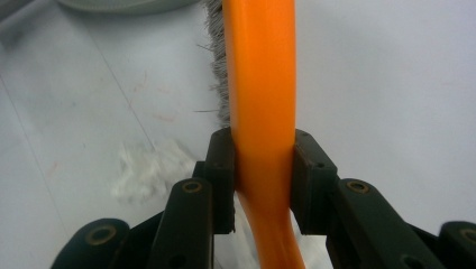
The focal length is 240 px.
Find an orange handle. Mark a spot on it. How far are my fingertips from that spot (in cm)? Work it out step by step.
Where the fingertips would meet: at (256, 153), depth ≈ 11.2 cm
Orange handle: at (259, 35), depth ≈ 7.9 cm
Ahead = object depth - fingertip depth = 7.9 - 11.2 = -3.3 cm
Right of the fingertips ≈ -0.2 cm
Down from the fingertips ≈ -4.1 cm
Total distance = √(ahead² + right² + down²) = √((-3.3)² + (-0.2)² + (-4.1)²) = 5.3 cm
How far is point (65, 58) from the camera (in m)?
0.22
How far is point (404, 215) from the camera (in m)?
0.16
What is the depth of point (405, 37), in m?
0.18
